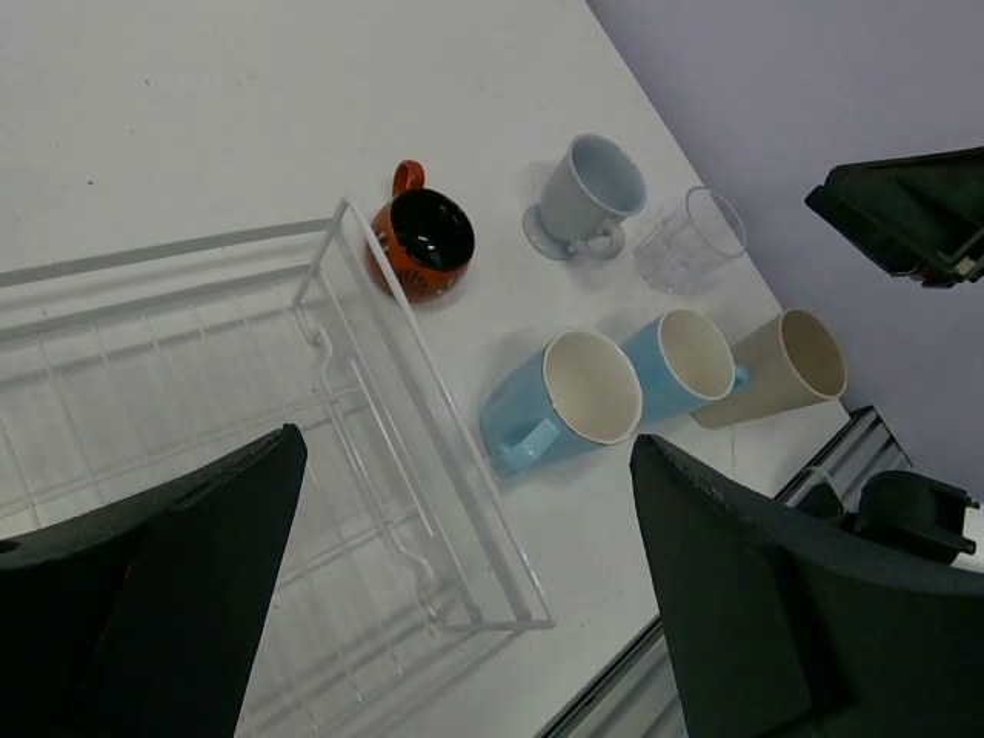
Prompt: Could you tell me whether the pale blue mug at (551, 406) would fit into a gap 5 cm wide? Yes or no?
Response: No.

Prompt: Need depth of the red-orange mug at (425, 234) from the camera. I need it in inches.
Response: Approx. 19.6 in.

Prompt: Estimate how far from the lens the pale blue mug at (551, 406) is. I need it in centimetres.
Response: Approx. 37.8 cm.

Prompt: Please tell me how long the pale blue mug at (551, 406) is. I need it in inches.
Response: Approx. 4.8 in.

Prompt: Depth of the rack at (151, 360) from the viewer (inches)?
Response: Approx. 14.9 in.

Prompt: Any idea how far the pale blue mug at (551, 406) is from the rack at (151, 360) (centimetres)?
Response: Approx. 25.5 cm.

